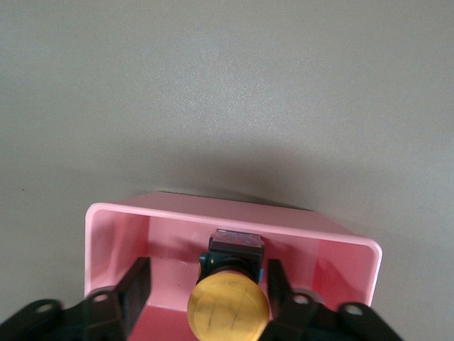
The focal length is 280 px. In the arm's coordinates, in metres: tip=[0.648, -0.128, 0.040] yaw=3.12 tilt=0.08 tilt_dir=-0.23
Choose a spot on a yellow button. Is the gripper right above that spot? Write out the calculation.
Yellow button: pixel (228, 306)
Going straight down, the gripper lands at: (210, 271)
Error right in the image ≈ 0.014 m
Error up in the image ≈ 0.003 m
Image right, in the arm's axes = (cos(yaw), sin(yaw)) = (cos(3.12), sin(3.12)) = (-1.000, 0.022)
Image up, in the arm's axes = (-sin(yaw), cos(yaw)) = (-0.022, -1.000)
Move = error right · image right + error up · image up = 0.014 · (-1.000, 0.022) + 0.003 · (-0.022, -1.000) = (-0.014, -0.003) m
Target = tip + move = (0.648, -0.128) + (-0.014, -0.003) = (0.634, -0.131) m
Length of the move = √((-0.014)² + (-0.003)²) = 0.014 m
Lined up (within 0.02 m)? 0.014 < 0.02, so yes
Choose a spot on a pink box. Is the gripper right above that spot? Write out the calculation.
Pink box: pixel (113, 234)
Going straight down, the gripper lands at: (210, 271)
Error right in the image ≈ -0.054 m
Error up in the image ≈ 0.026 m
Image right, in the arm's axes = (cos(yaw), sin(yaw)) = (cos(3.12), sin(3.12)) = (-1.000, 0.022)
Image up, in the arm's axes = (-sin(yaw), cos(yaw)) = (-0.022, -1.000)
Move = error right · image right + error up · image up = -0.054 · (-1.000, 0.022) + 0.026 · (-0.022, -1.000) = (0.053, -0.027) m
Target = tip + move = (0.648, -0.128) + (0.053, -0.027) = (0.701, -0.155) m
Length of the move = √(0.053² + (-0.027)²) = 0.059 m
Lined up (within 0.02 m)? 0.059 ≥ 0.02, so no
